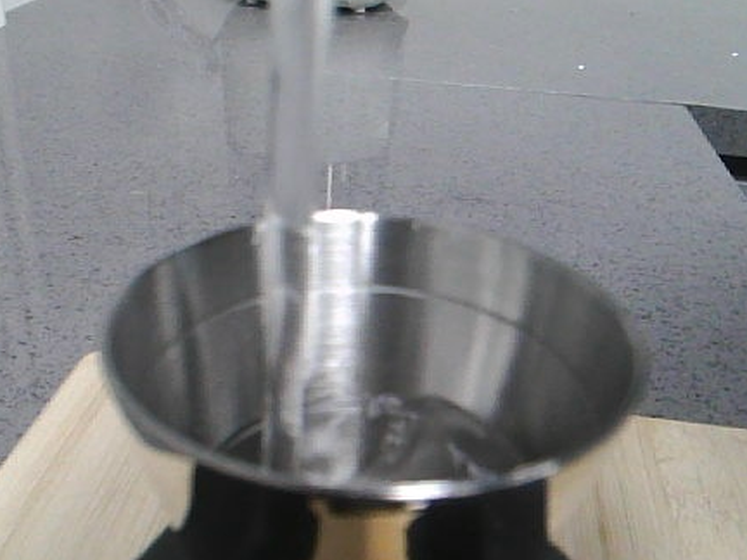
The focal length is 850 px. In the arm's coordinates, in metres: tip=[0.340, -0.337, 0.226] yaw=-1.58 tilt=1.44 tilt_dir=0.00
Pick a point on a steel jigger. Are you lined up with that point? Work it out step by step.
Steel jigger: at (377, 356)
Spot straight below the gripper: (349, 521)
Gap right in the image ≈ 0.003 m
Gap up in the image ≈ -0.006 m (as if seen from straight overhead; perspective puts the point's pixel above the landing spot)
Image right, in the arm's axes = (cos(yaw), sin(yaw)) = (cos(-1.58), sin(-1.58)) = (-0.009, -1.000)
Image up, in the arm's axes = (-sin(yaw), cos(yaw)) = (1.000, -0.009)
Move = gap right · image right + gap up · image up = 0.003 · (-0.009, -1.000) + (-0.006) · (1.000, -0.009) = (-0.006, -0.003) m
Goal = tip + move = (0.340, -0.337) + (-0.006, -0.003) = (0.334, -0.340) m
Length of the move = √((-0.006)² + (-0.003)²) = 0.007 m
Lined up (within 0.02 m)? 0.007 < 0.02, so yes
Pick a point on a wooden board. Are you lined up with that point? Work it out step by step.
Wooden board: at (732, 541)
Spot straight below the gripper: (349, 521)
Gap right in the image ≈ 0.112 m
Gap up in the image ≈ 0.095 m (as if seen from straight overhead; perspective puts the point's pixel below the landing spot)
Image right, in the arm's axes = (cos(yaw), sin(yaw)) = (cos(-1.58), sin(-1.58)) = (-0.009, -1.000)
Image up, in the arm's axes = (-sin(yaw), cos(yaw)) = (1.000, -0.009)
Move = gap right · image right + gap up · image up = 0.112 · (-0.009, -1.000) + 0.095 · (1.000, -0.009) = (0.094, -0.113) m
Goal = tip + move = (0.340, -0.337) + (0.094, -0.113) = (0.434, -0.450) m
Length of the move = √(0.094² + (-0.113)²) = 0.147 m
Lined up (within 0.02 m)? 0.147 ≥ 0.02, so no
